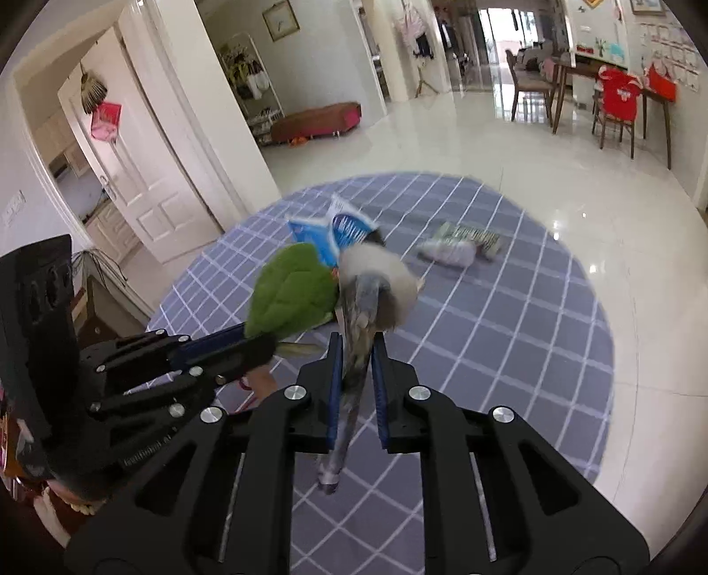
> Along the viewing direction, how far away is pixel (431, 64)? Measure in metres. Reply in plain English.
3.02 m, roughly.
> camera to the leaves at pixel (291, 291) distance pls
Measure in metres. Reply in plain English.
0.18 m from the camera.
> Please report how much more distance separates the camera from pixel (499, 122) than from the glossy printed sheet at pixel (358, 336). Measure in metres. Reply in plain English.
I'd say 2.05 m.
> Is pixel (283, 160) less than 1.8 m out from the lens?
No.
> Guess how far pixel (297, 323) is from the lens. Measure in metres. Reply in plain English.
Roughly 0.18 m from the viewpoint.
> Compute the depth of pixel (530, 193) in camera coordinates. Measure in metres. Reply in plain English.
That's 1.34 m.
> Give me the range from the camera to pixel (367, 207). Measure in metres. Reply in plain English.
Estimated at 0.41 m.
